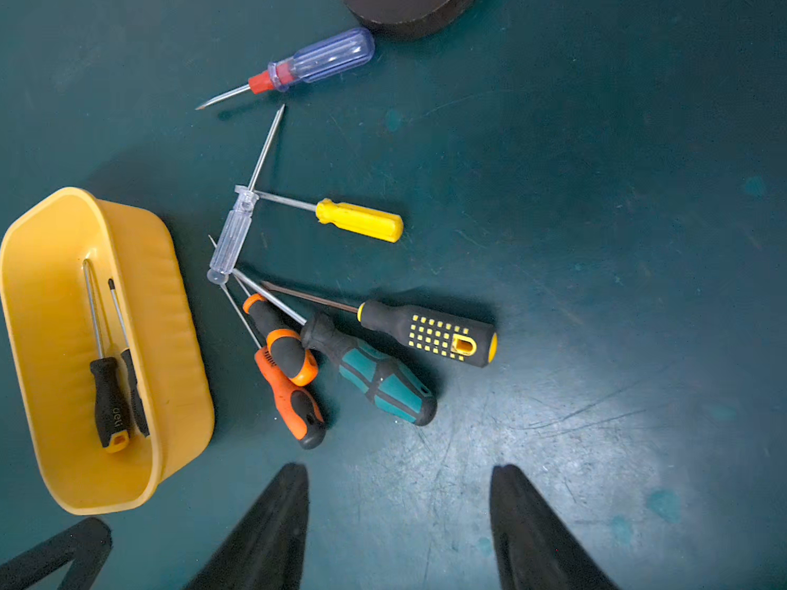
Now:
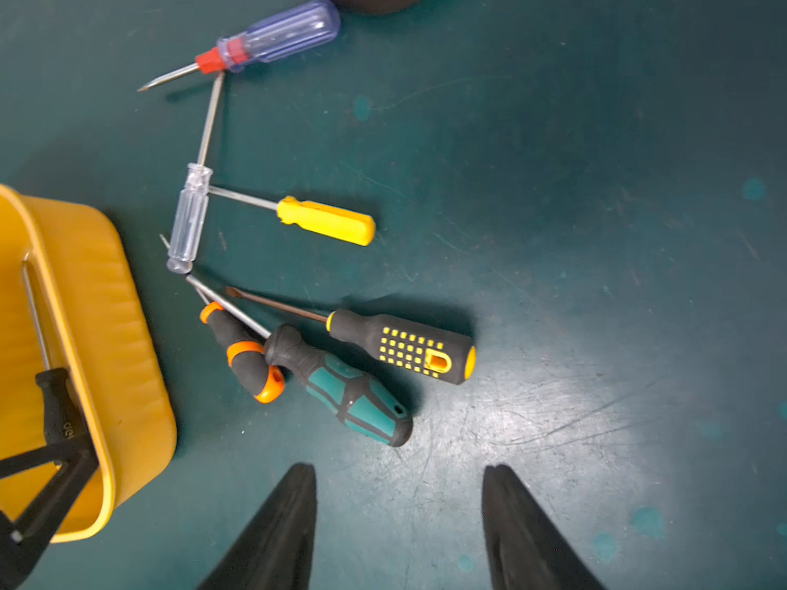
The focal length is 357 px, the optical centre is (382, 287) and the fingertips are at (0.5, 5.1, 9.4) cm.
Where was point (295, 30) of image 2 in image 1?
[335, 54]
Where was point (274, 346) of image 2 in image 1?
[311, 330]
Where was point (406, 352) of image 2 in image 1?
[434, 337]
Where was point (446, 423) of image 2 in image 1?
[467, 408]
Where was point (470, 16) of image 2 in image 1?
[490, 38]
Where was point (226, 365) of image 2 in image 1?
[265, 351]
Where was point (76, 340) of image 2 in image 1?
[134, 325]
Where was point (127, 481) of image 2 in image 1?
[171, 458]
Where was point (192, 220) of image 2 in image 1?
[237, 223]
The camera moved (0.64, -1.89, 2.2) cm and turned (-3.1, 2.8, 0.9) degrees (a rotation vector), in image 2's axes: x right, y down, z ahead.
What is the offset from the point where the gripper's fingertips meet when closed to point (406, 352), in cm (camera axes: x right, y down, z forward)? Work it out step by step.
Match in image 1: (434, 337)
Lens distortion: small
Without the rotation = (434, 337) rotated by (3.1, -2.8, -0.9) degrees = (417, 317)
Disparity in y = 317 - 352 = -35 px
Pixels from centre = 317 - 287 = 30 px
Depth = (focal length * move down - pixels from centre * move ahead) / disparity = (357 * (-1.89) - 30 * 2.2) / (-35) = (-674.73 - 66) / (-35) = -740.73 / (-35) = 21.2 cm
Right of the camera ~ 1.4 cm
Down from the camera ~ 3.6 cm
From the fingertips = (right, down, depth) - fingertips = (1.4, 3.6, 21.2) - (0.5, 5.1, 9.4) = (0.9, -1.5, 11.8) cm
Between the fingers? no
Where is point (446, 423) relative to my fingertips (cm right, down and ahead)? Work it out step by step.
Match in image 1: (467, 408)
Lens distortion: small
Without the rotation = (467, 408) rotated by (3.1, -2.8, -0.9) degrees = (449, 385)
Disparity in y = 385 - 423 = -38 px
Pixels from centre = 385 - 287 = 98 px
Depth = (focal length * move down - pixels from centre * move ahead) / disparity = (357 * (-1.89) - 98 * 2.2) / (-38) = (-674.73 - 215.6) / (-38) = -890.33 / (-38) = 23.4 cm
Right of the camera ~ 4.2 cm
Down from the camera ~ 8.3 cm
From the fingertips = (right, down, depth) - fingertips = (4.2, 8.3, 23.4) - (0.5, 5.1, 9.4) = (3.7, 3.2, 14.0) cm
Between the fingers? no
